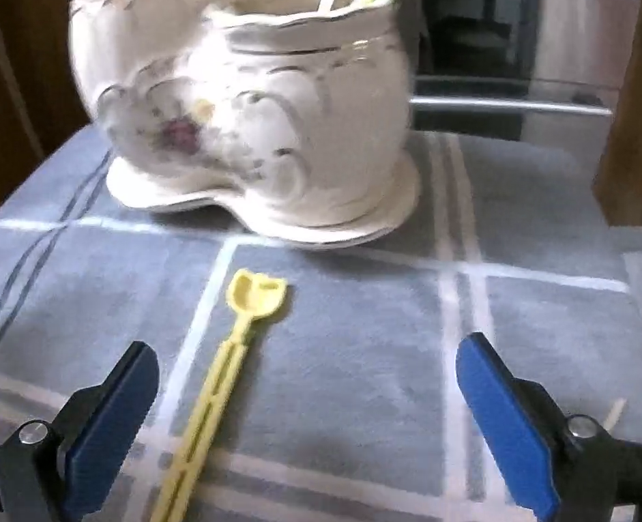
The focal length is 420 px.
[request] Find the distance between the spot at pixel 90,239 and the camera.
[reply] 22.6 centimeters
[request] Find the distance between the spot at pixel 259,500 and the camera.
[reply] 12.9 centimeters
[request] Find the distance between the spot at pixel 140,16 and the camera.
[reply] 14.2 centimeters
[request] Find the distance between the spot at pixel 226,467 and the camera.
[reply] 13.8 centimeters
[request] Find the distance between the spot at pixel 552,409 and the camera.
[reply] 7.7 centimeters
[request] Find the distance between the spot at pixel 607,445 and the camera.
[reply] 6.3 centimeters
